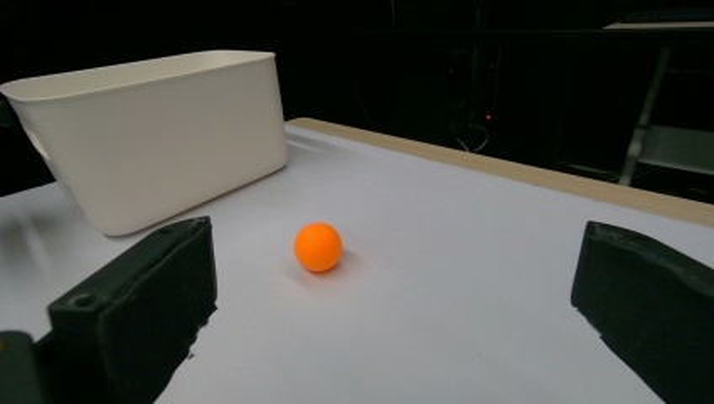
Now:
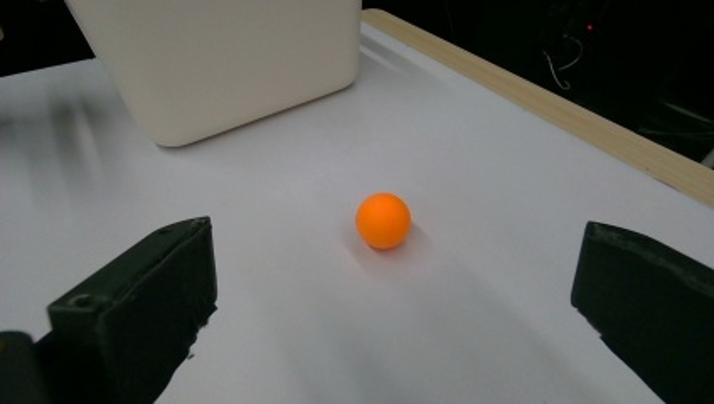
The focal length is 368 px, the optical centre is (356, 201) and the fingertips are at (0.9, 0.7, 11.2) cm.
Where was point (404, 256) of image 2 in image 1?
[343, 275]
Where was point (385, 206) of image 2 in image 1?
[319, 233]
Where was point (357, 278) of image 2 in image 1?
[302, 299]
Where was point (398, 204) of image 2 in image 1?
[331, 230]
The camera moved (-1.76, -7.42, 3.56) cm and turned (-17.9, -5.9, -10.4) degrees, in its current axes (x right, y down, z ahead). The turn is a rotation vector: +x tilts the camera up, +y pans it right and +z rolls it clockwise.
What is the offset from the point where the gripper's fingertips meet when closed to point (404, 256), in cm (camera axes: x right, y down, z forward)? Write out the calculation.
Match in image 1: (343, 275)
Lens distortion: small
Corrected for the turn = (343, 275) rotated by (17.9, 5.9, 10.4) degrees = (378, 159)
Parallax in y = 159 - 256 = -97 px
Pixels from centre = 159 - 201 = -42 px
Depth = (focal length * move down - pixels from centre * move ahead) / parallax = (368 * (-7.42) - (-42) * 3.56) / (-97) = (-2730.56 - (-149.52)) / (-97) = -2581.04 / (-97) = 26.6 cm
Right of the camera = (x - centre x) * depth / focal length = (404 - 356) * 26.6 / 368 = 3.5 cm
Down from the camera = (y - centre y) * depth / focal length = (256 - 201) * 26.6 / 368 = 4.0 cm
From the fingertips = (right, down, depth) - fingertips = (3.5, 4.0, 26.6) - (0.9, 0.7, 11.2) = (2.6, 3.3, 15.4) cm
If I closed now, would that point be between the fingertips? no
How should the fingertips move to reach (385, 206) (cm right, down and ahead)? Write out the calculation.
Match in image 1: (319, 233)
Lens distortion: small
Corrected for the turn = (319, 233) rotated by (17.9, 5.9, 10.4) degrees = (362, 113)
Parallax in y = 113 - 206 = -93 px
Pixels from centre = 113 - 201 = -88 px
Depth = (focal length * move down - pixels from centre * move ahead) / parallax = (368 * (-7.42) - (-88) * 3.56) / (-93) = (-2730.56 - (-313.28)) / (-93) = -2417.28 / (-93) = 26.0 cm
Right of the camera = (x - centre x) * depth / focal length = (385 - 356) * 26.0 / 368 = 2.0 cm
Down from the camera = (y - centre y) * depth / focal length = (206 - 201) * 26.0 / 368 = 0.4 cm
From the fingertips = (right, down, depth) - fingertips = (2.0, 0.4, 26.0) - (0.9, 0.7, 11.2) = (1.1, -0.3, 14.8) cm
If I closed now, would that point be between the fingertips? no
